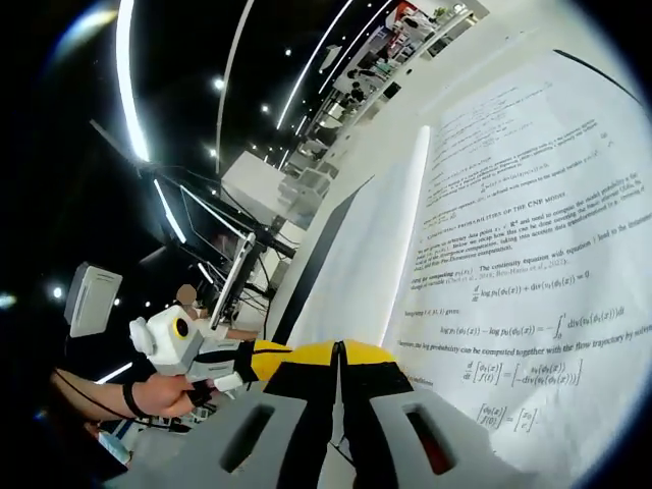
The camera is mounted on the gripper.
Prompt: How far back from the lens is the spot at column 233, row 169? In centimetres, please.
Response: 423.6 centimetres

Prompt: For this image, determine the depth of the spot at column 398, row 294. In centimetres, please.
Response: 12.2 centimetres

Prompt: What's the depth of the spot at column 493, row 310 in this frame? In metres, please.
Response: 0.062 metres

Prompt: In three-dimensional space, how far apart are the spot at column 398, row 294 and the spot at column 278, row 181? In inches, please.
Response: 182.7 inches

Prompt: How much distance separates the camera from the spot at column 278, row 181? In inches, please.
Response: 171.3 inches

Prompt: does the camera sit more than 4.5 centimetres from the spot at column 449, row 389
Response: Yes

